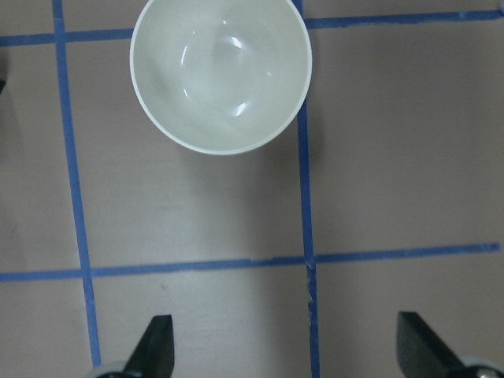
<question>Estimate the distance from the fingertips to the bowl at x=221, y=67. Use centimeters.</question>
<answer>28.1</answer>
